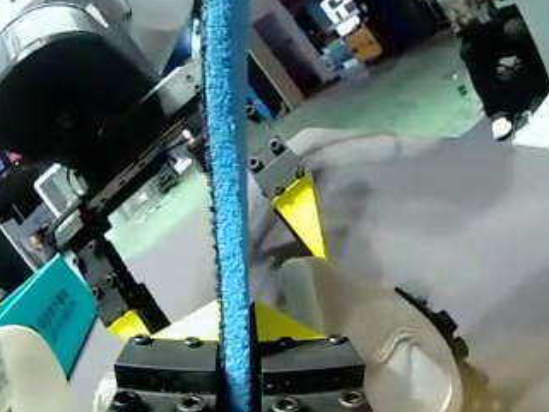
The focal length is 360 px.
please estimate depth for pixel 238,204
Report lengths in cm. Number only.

7.3

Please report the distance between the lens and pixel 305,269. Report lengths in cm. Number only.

11.6

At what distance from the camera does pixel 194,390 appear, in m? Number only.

0.076

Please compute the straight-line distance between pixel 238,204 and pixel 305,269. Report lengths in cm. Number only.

5.1

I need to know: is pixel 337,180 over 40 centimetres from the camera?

yes

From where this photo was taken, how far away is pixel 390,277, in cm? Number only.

26.2

